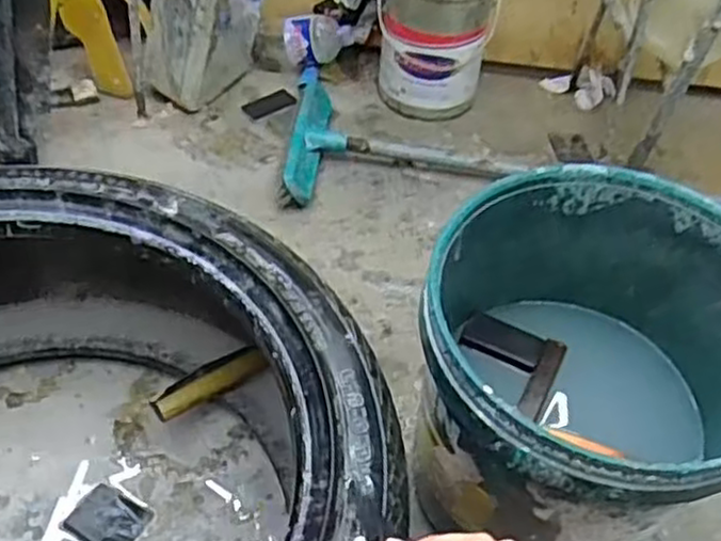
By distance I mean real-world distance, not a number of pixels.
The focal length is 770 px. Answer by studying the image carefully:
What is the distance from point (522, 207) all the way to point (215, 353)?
1.335 feet

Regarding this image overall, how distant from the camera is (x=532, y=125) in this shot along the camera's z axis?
137.3cm

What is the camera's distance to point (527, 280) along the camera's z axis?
80.1 cm

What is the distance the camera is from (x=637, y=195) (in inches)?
28.24

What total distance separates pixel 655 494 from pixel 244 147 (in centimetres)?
85.1

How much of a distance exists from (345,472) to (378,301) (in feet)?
1.53

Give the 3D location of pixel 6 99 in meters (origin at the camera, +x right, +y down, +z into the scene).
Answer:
(-0.488, -0.233, 1.091)

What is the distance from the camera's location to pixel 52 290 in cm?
92.1

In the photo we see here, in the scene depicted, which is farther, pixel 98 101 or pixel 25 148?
pixel 98 101

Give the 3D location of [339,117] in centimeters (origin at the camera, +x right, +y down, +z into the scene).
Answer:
(-3.4, -24.6, 127.8)

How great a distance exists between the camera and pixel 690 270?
0.73m

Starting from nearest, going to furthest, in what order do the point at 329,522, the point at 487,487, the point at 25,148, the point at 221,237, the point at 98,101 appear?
the point at 329,522 < the point at 487,487 < the point at 221,237 < the point at 25,148 < the point at 98,101

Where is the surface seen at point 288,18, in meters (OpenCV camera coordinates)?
(-0.118, -0.409, 1.300)

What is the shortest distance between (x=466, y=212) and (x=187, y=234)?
0.868ft

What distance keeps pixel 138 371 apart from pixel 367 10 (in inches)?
28.36

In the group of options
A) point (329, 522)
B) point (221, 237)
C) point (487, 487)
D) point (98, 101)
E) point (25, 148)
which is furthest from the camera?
point (98, 101)

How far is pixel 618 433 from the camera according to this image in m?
0.79

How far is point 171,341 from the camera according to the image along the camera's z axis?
0.92 m

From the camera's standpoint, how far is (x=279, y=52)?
1.37 meters

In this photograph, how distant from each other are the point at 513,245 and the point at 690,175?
634mm

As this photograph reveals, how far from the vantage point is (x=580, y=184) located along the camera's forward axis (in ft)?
2.36

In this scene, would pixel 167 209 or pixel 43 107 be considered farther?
pixel 43 107

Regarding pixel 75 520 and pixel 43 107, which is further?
pixel 43 107
